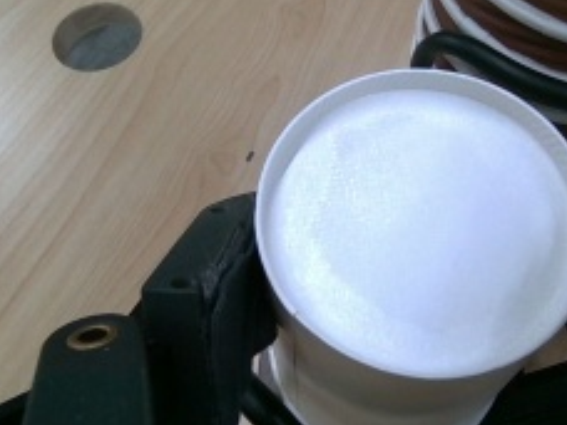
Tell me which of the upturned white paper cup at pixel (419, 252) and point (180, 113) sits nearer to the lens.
upturned white paper cup at pixel (419, 252)

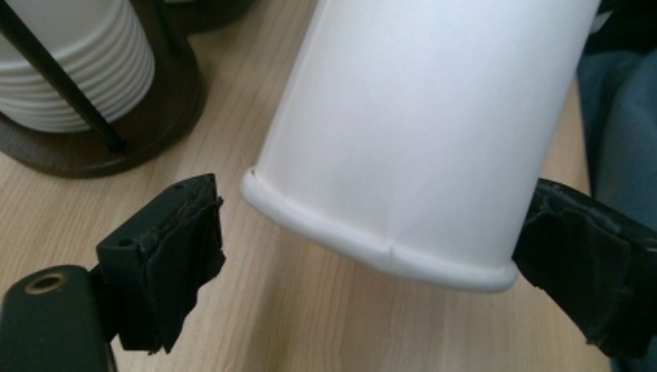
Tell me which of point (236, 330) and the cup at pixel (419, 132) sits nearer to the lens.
cup at pixel (419, 132)

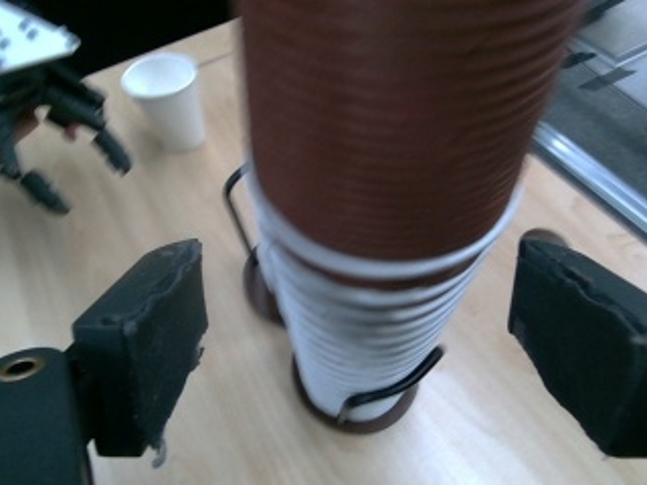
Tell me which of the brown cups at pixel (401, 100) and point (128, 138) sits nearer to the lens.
brown cups at pixel (401, 100)

